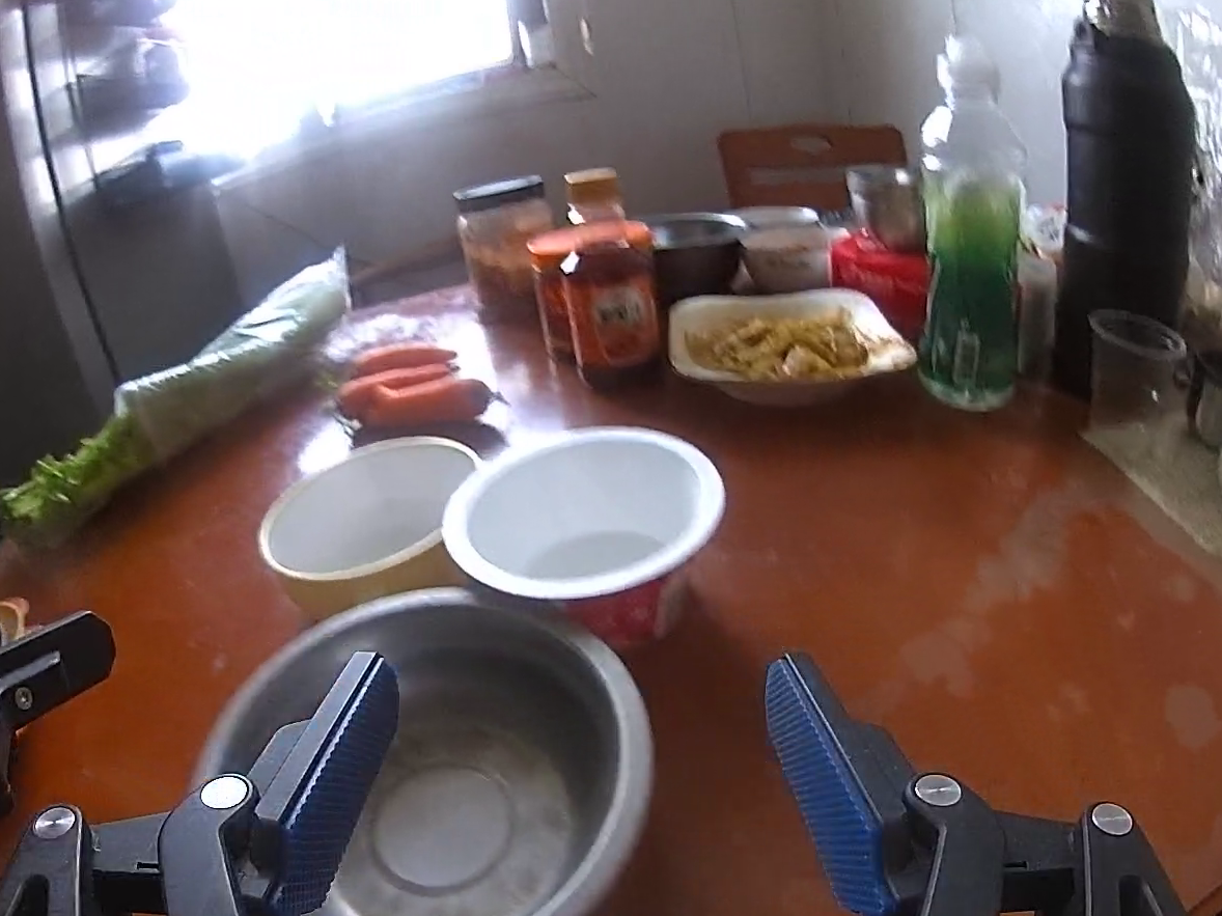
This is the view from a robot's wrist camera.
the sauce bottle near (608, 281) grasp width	6.2 centimetres.
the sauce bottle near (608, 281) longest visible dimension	10.5 centimetres.
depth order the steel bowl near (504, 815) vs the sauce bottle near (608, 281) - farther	The sauce bottle.
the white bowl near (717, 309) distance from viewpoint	48.7 centimetres.
